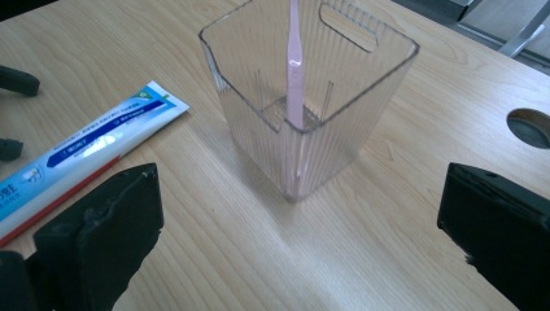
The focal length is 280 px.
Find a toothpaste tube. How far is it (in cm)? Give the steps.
Position in the image: (48, 180)
Opposite edges: (68, 139), (95, 177)
Apparent span = sqrt((95 - 68)**2 + (177 - 139)**2) = 47 px
Physical span ~ 3.8 cm
Depth = focal length * physical span / apparent span = 280 * 3.8 / 47 = 22.6 cm
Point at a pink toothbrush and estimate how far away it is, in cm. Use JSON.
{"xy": [295, 70], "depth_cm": 20.5}
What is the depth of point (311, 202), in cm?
23.2
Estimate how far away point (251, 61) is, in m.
0.23
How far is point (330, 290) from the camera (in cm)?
19.8
